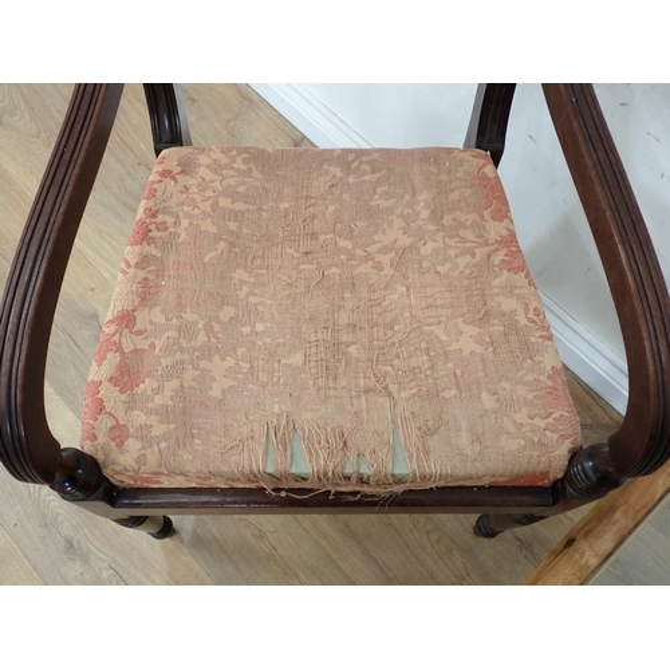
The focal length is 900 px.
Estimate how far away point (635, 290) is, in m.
0.752
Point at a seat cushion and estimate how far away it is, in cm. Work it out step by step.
Position in the image: (327, 328)
Endpoints: (106, 320), (548, 337)
Apparent span = sqrt((548 - 106)^2 + (337 - 320)^2) = 442 px
True span: about 43.0 cm
Distance from the camera = focal length * true span / apparent span = 900 * 43.0 / 442 = 87.6 cm
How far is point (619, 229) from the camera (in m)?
0.768
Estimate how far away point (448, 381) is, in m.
0.856
